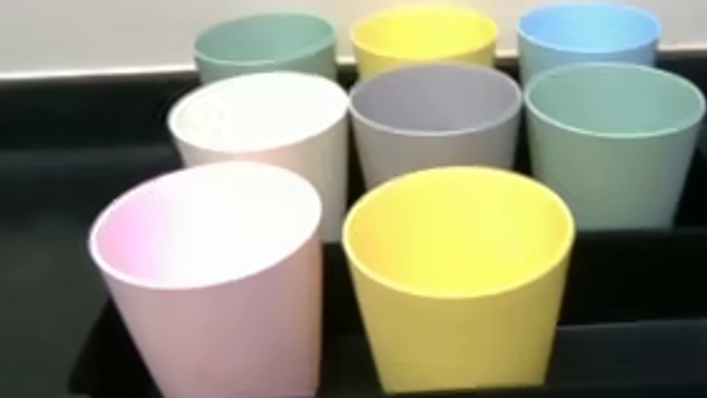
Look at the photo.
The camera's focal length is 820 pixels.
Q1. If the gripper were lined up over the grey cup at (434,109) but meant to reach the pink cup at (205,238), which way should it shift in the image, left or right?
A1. left

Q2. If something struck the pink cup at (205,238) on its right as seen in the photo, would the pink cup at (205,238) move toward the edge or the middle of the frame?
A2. the edge

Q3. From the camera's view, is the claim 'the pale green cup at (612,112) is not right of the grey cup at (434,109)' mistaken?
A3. yes

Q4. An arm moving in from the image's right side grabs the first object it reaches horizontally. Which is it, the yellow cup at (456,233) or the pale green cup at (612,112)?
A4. the pale green cup

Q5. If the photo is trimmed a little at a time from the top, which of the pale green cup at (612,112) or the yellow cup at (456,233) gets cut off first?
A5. the pale green cup

